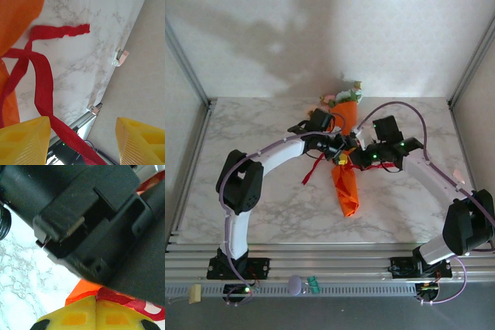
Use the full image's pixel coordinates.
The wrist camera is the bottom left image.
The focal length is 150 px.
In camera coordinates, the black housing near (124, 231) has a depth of 6.2 centimetres.
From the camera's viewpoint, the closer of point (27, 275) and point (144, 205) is point (144, 205).
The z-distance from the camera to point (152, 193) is 6.2 centimetres.
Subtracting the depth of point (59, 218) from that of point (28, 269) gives 27.6 centimetres.
